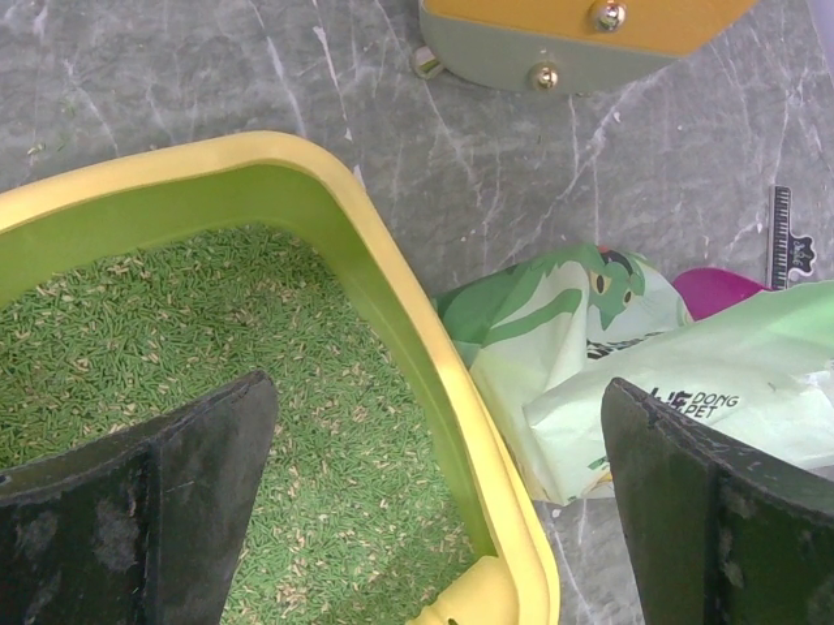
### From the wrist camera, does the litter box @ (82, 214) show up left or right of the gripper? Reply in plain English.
The litter box @ (82, 214) lies to the gripper's left.

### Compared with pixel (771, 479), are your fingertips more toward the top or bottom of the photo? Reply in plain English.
The fingertips are nearer the top of the photo than pixel (771, 479).

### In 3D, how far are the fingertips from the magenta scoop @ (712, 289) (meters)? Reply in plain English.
Distance from the claw tips to the magenta scoop @ (712, 289) is estimated at 0.415 meters.

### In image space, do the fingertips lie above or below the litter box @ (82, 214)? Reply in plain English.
The fingertips appear below the litter box @ (82, 214) in the shot.

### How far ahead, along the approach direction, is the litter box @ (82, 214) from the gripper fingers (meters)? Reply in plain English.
Only counting the approach direction, the litter box @ (82, 214) is forward of the fingertip plane by 0.097 meters.

